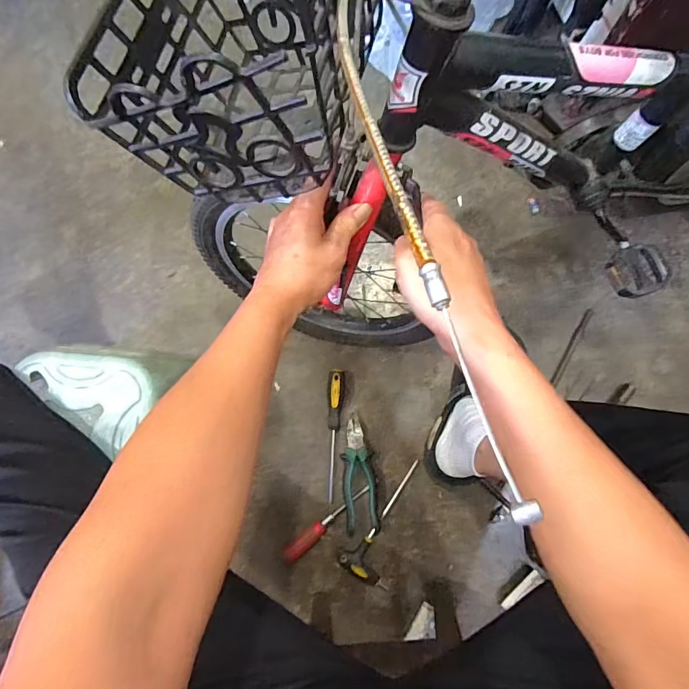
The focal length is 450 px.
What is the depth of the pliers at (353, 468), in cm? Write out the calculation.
Edge pixels: (348, 419), (353, 536)
Real span across the line of sight ≈ 19.8 cm
Apparent span = √((353 − 348)² + (536 − 419)²) = 117 px
Depth = focal length × real span ÷ apparent span = 450 × 19.8 ÷ 117 = 76.2 cm
